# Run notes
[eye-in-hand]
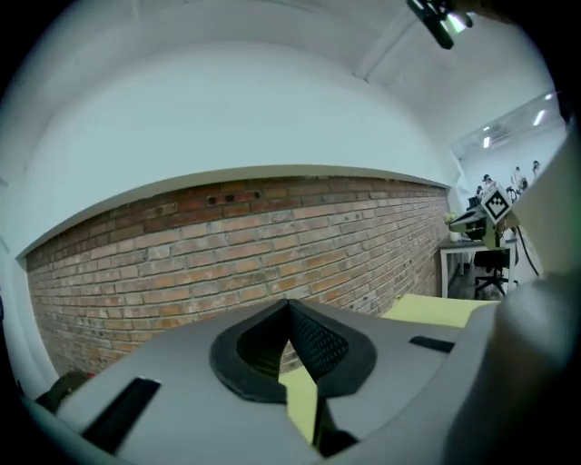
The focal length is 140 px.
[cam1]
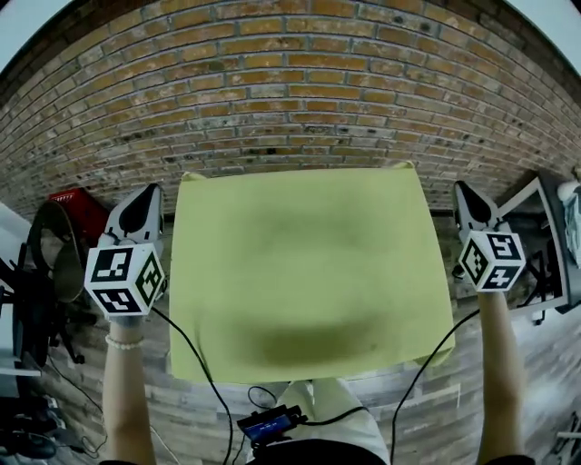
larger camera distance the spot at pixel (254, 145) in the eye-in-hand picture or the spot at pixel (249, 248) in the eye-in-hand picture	spot at pixel (249, 248) in the eye-in-hand picture
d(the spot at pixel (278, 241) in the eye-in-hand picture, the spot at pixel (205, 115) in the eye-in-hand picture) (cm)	61.7
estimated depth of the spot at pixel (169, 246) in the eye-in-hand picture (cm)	45.2
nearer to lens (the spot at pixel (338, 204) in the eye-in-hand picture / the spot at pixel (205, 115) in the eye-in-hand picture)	spot at pixel (205, 115) in the eye-in-hand picture
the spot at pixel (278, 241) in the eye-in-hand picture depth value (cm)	58.6
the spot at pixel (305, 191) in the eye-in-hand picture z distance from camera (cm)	65.6
